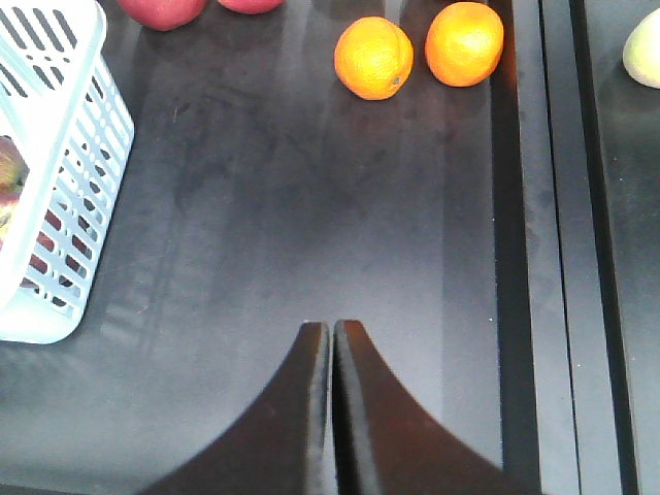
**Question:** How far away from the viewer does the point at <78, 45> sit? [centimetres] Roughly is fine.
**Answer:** Approximately 36 cm.

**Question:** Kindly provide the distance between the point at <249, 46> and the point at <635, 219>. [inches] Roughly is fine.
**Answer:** Approximately 16 in.

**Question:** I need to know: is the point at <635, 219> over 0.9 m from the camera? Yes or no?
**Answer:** No.

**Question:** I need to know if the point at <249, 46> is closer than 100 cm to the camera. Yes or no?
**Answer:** Yes.

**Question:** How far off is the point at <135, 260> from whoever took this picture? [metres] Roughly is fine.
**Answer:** Approximately 0.45 m.

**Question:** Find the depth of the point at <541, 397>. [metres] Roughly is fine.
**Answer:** Approximately 0.35 m.

